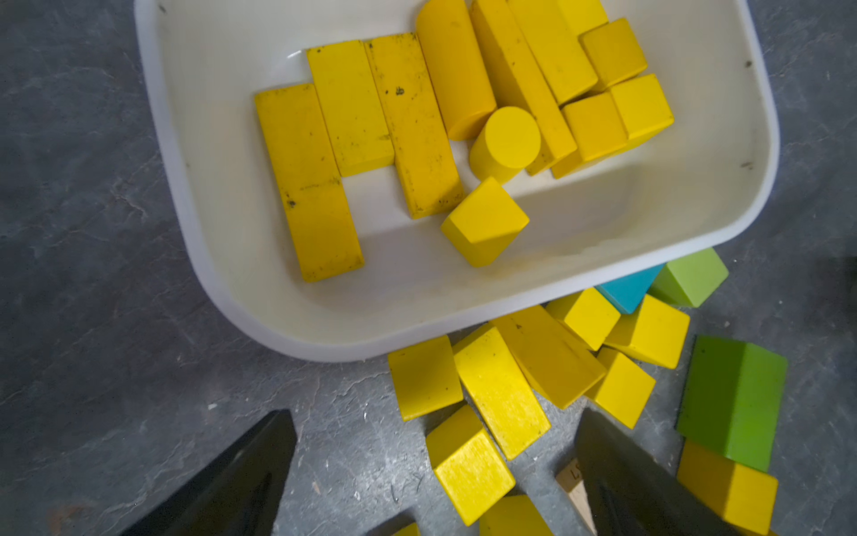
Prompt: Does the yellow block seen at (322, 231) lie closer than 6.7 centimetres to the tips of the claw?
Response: no

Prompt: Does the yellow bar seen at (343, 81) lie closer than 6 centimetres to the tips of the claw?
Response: no

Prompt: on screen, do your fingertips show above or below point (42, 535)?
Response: above

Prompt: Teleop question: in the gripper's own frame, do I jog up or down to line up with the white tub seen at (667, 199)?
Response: up

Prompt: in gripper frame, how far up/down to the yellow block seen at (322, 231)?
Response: 3.4 centimetres up

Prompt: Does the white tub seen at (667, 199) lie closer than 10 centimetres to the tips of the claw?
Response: no

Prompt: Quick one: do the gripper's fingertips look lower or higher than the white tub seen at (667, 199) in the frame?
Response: lower

